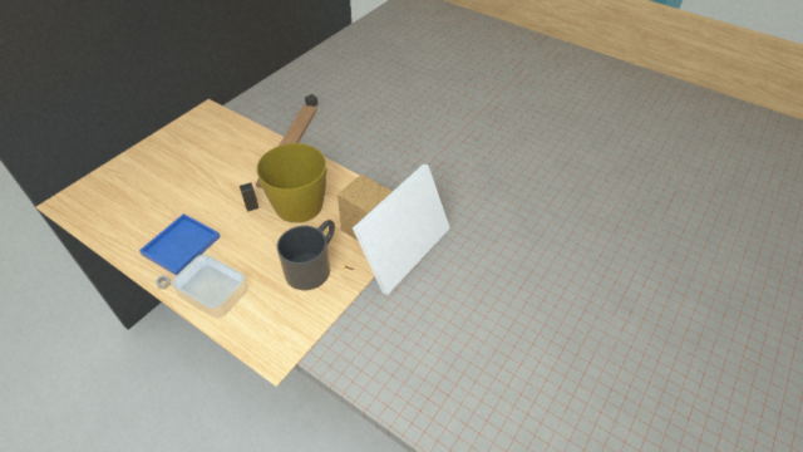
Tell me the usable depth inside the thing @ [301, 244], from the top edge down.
6.7 cm
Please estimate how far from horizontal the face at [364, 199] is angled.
0 degrees
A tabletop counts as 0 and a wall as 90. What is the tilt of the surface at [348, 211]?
90 degrees
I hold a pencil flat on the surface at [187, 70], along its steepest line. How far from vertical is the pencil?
0 degrees
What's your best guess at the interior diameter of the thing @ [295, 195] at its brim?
11.1 cm
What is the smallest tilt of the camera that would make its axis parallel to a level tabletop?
49 degrees
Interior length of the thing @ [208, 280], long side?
8.7 cm
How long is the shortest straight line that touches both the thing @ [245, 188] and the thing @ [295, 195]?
1.7 cm
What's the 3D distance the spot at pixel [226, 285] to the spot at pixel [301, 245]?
13.3 cm
